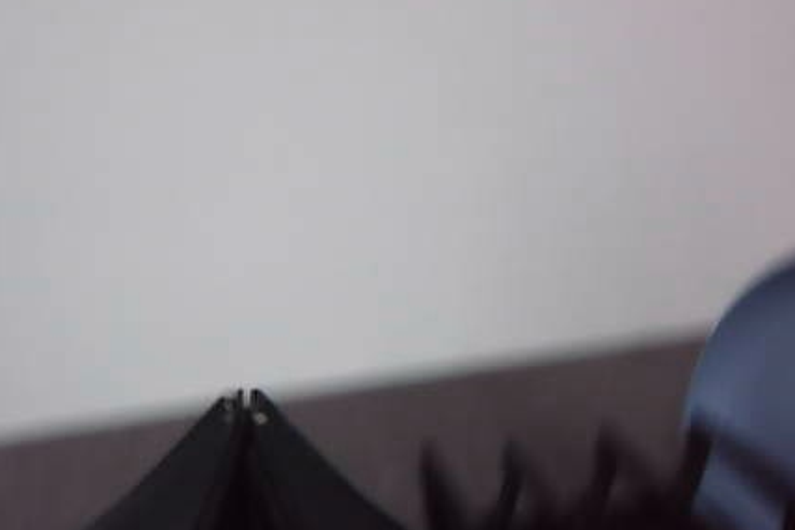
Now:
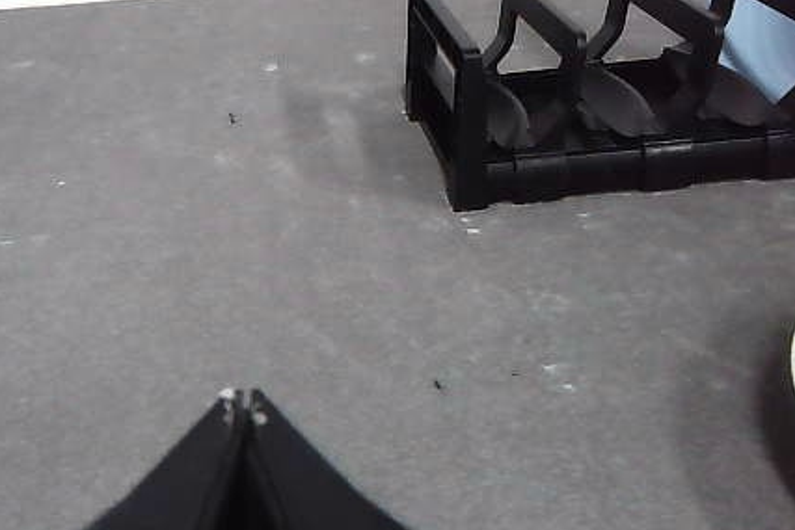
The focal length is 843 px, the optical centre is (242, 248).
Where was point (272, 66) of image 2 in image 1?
hidden
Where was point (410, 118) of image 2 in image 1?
out of view
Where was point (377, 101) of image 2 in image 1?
out of view
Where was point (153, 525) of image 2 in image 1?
on the gripper
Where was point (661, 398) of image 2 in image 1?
out of view
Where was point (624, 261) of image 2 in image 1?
out of view
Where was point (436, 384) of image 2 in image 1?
out of view
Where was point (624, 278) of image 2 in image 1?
out of view
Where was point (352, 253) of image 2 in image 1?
out of view
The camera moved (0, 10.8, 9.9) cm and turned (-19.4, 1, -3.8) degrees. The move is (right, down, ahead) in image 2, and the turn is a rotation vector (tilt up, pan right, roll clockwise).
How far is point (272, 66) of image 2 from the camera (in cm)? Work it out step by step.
Same point in image 1: hidden, so can't triangulate
Depth by eye ≈ 58.5 cm
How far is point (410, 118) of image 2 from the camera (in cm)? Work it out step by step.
Same point in image 1: out of view, so can't triangulate
Depth by eye ≈ 49.4 cm
